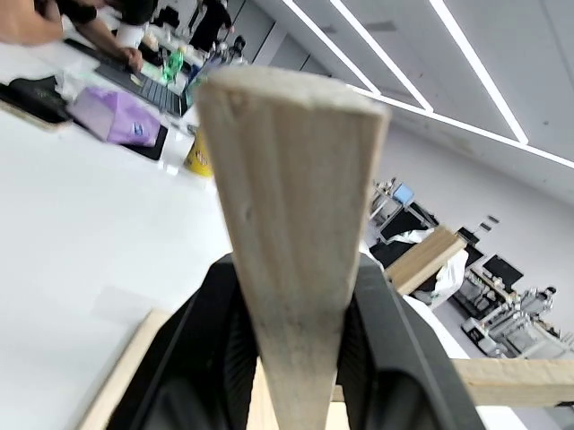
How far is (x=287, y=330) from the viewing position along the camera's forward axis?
6.5 centimetres

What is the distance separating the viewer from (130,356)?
0.754ft

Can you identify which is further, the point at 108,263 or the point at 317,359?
the point at 108,263

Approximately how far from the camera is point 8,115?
37.4 cm

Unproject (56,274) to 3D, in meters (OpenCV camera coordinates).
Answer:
(-0.215, 0.037, 0.247)

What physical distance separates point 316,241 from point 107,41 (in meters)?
1.189

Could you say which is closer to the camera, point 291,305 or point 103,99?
point 291,305

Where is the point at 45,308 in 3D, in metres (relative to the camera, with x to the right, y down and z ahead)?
(-0.201, 0.061, 0.220)

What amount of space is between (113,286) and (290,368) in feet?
0.876

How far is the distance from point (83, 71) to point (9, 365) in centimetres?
79.9

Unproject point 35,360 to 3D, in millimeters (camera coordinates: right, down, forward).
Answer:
(-182, 89, 189)

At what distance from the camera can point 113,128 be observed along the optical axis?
471 mm

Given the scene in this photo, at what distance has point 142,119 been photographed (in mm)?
519

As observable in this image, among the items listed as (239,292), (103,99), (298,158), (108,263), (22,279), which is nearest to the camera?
(298,158)

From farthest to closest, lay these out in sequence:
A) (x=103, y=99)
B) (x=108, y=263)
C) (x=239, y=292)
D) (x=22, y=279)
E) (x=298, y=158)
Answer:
1. (x=103, y=99)
2. (x=108, y=263)
3. (x=22, y=279)
4. (x=239, y=292)
5. (x=298, y=158)

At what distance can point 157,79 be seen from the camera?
42.17 inches

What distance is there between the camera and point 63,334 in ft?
0.699

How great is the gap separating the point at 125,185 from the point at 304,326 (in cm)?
44.6

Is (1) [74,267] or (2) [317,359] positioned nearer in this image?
(2) [317,359]

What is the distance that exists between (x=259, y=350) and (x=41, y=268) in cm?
27.6

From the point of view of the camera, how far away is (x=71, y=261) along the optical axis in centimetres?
26.6

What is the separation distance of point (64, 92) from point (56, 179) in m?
0.265

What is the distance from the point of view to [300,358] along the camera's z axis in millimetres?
71
